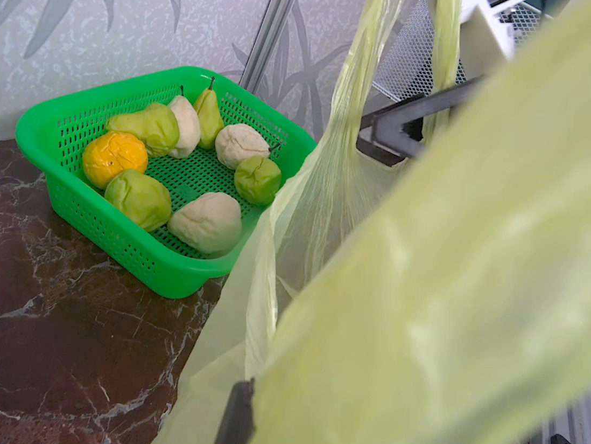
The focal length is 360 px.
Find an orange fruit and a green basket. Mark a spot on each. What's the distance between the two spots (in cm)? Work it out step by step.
Orange fruit: at (115, 152), depth ≈ 42.6 cm
Green basket: at (61, 123), depth ≈ 39.9 cm
Gap across the image ≈ 5.6 cm
Depth gap = 42.6 - 39.9 = 2.7 cm
Straight-line distance = √(gap across the image² + depth gap²) = √(5.6² + 2.7²) = 6.2 cm
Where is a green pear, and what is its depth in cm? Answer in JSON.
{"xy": [208, 112], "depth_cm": 58.1}
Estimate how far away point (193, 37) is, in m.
0.652
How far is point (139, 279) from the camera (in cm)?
38.5
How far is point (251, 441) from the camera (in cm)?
7.3
